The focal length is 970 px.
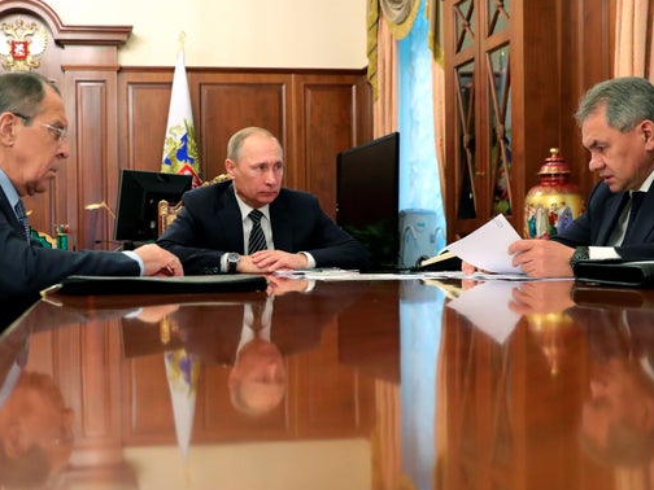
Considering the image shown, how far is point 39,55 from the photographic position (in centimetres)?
832

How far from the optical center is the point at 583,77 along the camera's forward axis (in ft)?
15.2

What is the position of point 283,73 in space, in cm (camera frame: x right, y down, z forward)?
(-39, -154, 868)

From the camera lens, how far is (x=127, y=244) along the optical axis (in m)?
6.72

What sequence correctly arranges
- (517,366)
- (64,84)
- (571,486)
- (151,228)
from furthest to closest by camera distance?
(64,84) → (151,228) → (517,366) → (571,486)

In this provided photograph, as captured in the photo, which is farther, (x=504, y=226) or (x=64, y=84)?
(x=64, y=84)

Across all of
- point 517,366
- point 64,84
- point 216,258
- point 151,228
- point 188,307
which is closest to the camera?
point 517,366

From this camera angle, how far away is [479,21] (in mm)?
5082

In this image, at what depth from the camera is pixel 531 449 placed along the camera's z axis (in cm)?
42

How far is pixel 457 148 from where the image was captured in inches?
215

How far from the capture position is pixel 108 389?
2.07 ft

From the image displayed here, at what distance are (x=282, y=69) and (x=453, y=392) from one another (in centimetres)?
825

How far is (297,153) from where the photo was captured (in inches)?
345

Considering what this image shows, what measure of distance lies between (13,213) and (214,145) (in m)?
6.21

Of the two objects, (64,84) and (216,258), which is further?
(64,84)

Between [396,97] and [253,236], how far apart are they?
415 cm

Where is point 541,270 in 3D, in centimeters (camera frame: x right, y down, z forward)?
(51, 6, 230)

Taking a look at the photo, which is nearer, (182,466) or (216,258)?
(182,466)

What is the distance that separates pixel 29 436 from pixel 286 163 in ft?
27.4

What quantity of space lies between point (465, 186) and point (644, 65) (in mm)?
1641

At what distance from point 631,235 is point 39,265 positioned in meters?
1.61

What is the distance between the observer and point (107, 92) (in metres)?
8.42

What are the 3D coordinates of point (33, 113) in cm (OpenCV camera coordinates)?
(-80, -36, 264)
